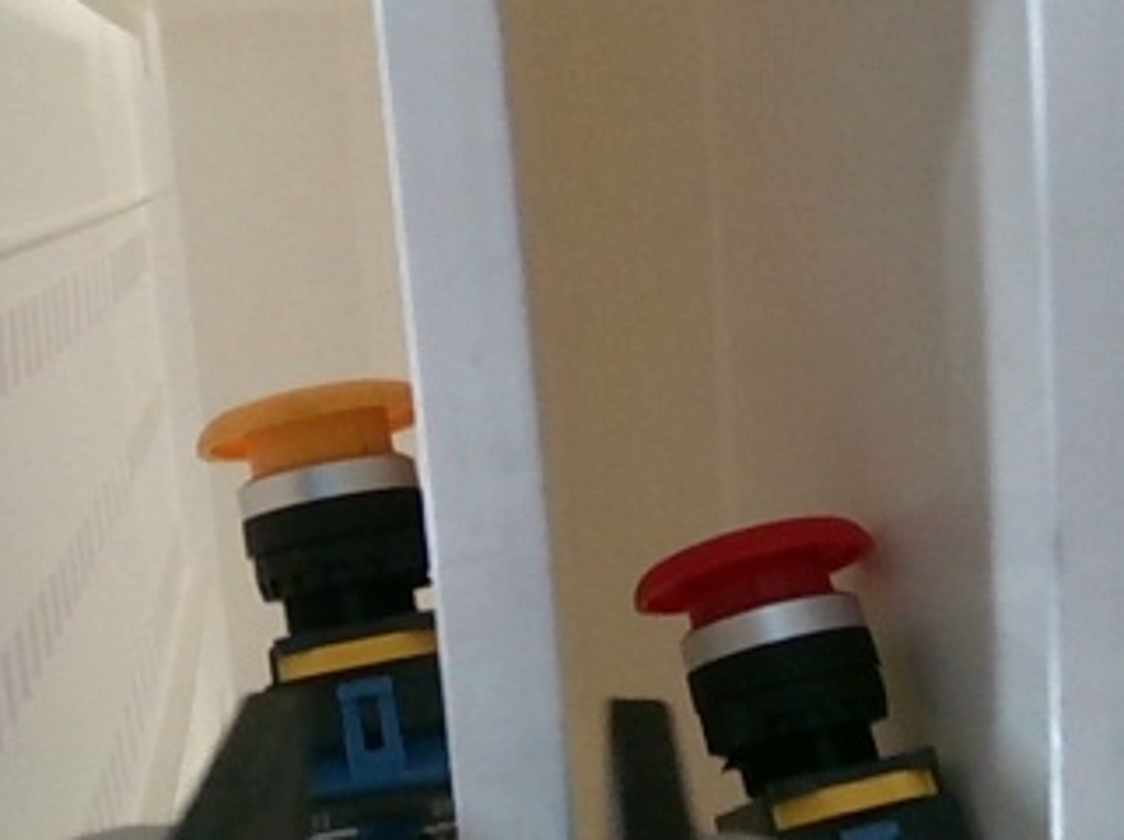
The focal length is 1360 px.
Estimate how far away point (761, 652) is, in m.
0.201
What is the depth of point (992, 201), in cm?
15.4
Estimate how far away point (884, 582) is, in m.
0.209
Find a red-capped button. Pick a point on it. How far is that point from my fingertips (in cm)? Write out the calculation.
Where the fingertips would meet: at (447, 821), depth ≈ 16.4 cm
Red-capped button: at (744, 572), depth ≈ 20.4 cm
Ahead = object depth - fingertip depth = 20.4 - 16.4 = 4.0 cm
Right of the fingertips ≈ 4.2 cm
Down from the fingertips ≈ -2.3 cm
Straight-line distance = √(ahead² + right² + down²) = √(4.0² + 4.2² + (-2.3)²) = 6.2 cm
